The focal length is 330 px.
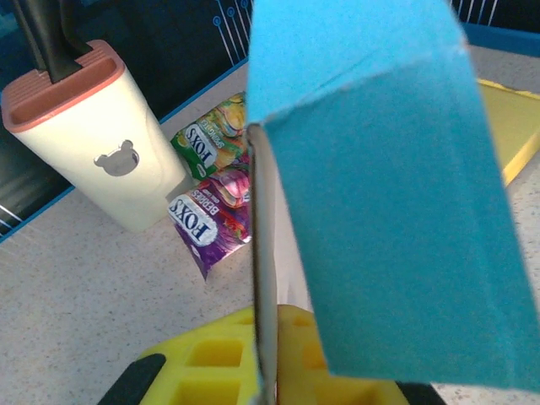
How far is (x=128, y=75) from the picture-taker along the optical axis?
34.1cm

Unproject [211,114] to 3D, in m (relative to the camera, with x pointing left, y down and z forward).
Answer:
(0.094, -0.141, 0.529)

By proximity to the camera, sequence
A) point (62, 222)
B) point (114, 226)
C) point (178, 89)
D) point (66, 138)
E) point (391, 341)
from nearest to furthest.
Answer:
point (391, 341), point (66, 138), point (114, 226), point (62, 222), point (178, 89)

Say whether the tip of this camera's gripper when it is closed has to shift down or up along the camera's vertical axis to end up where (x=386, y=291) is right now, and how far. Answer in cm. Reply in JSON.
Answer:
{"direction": "up", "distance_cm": 2.1}

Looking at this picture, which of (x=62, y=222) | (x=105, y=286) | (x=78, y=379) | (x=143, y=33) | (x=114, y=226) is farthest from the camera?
(x=143, y=33)

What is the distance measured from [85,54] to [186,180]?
0.191 m

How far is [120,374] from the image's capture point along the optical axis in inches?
13.75

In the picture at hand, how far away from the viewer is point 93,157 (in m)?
0.360

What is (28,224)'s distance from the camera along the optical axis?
53.9 centimetres

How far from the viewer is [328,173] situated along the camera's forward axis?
1.82 inches

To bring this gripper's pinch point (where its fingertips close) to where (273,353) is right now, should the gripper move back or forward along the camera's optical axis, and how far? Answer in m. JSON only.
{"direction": "back", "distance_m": 0.029}

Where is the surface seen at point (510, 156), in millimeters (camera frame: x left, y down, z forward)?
(-260, -49, 352)

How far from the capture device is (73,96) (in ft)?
1.043

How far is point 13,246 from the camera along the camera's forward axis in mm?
514

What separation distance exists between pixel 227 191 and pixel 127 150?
124 mm

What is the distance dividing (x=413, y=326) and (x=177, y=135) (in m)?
0.544

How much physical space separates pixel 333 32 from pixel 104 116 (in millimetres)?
348

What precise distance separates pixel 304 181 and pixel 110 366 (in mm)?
402

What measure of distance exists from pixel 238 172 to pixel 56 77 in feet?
0.737

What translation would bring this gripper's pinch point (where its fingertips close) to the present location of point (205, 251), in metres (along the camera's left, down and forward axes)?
(0.075, 0.023, 0.283)

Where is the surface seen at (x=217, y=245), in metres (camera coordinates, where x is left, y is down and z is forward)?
(0.061, 0.051, 0.379)

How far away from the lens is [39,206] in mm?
572

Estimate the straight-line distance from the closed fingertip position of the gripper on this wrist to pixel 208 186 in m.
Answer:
0.342

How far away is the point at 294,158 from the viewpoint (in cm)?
4.8

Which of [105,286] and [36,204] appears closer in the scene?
[105,286]

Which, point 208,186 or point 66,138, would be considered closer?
point 66,138

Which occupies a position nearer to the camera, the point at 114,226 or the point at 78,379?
the point at 78,379
